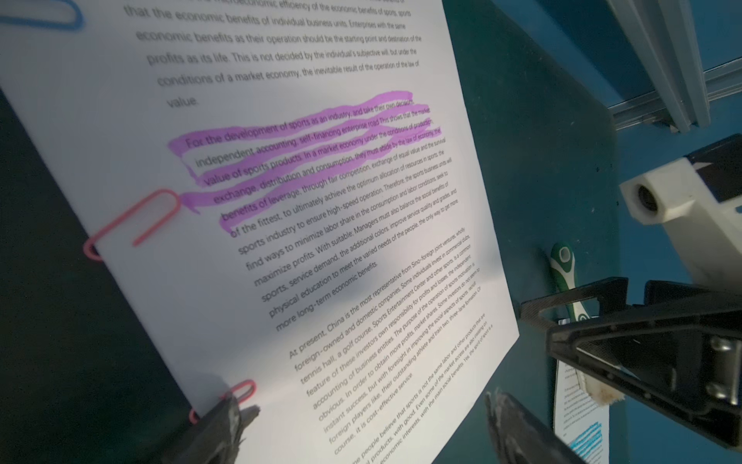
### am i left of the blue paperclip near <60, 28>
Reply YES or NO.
NO.

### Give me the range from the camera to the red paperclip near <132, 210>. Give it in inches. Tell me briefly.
Depth: 3.3 in.

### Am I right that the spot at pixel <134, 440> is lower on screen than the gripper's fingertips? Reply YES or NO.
YES.

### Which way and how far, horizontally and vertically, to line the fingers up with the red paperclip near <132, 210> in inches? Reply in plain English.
Needs 3.0 in to the left and 2.4 in up to point at the red paperclip near <132, 210>.

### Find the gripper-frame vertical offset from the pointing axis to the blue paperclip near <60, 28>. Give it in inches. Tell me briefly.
A correction of 4.3 in up.

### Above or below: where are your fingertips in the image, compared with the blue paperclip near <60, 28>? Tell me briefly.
The fingertips appear below the blue paperclip near <60, 28> in the image.

